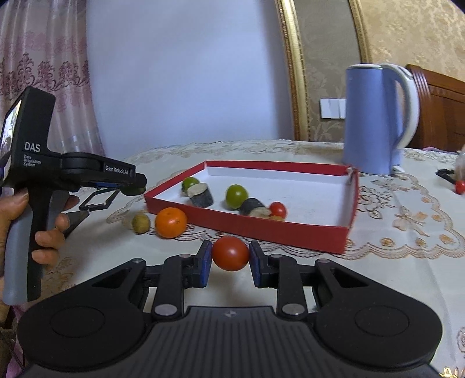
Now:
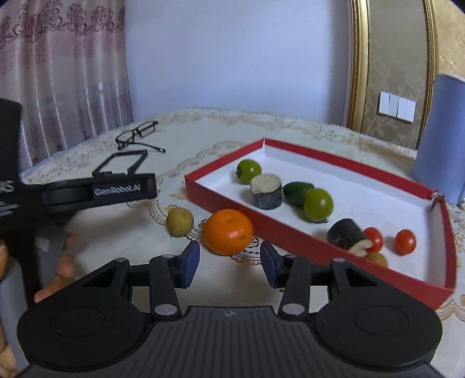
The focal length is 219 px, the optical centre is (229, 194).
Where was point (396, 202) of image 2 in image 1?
[316, 185]
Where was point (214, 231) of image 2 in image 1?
[160, 222]
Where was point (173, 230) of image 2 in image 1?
[137, 229]
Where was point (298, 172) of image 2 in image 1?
[234, 181]
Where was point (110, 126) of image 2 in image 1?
hidden
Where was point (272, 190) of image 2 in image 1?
[200, 192]
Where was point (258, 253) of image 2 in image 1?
[193, 234]
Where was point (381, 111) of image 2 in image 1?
[324, 117]
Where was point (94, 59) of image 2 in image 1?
[66, 113]
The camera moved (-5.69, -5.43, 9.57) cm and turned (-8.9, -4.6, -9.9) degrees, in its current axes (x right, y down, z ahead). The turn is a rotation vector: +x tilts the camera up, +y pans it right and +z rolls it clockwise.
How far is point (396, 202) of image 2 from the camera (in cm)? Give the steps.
Match in image 1: (316, 185)
Lens distortion: too large to triangulate
Depth ≈ 24.9 cm
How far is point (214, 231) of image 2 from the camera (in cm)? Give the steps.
Match in image 1: (160, 222)
Lens distortion: small
Corrected for the turn = (160, 222) rotated by (8.9, 4.6, 9.9) degrees = (178, 177)
Disparity in y = 177 − 231 = -54 px
Pixels from centre = 177 − 194 = -17 px
Depth = (focal length × move down − pixels from centre × move ahead) / disparity = (219 × (-5.43) − (-17) × 9.57) / (-54) = (-1189.17 − (-162.69)) / (-54) = -1026.48 / (-54) = 19.0 cm
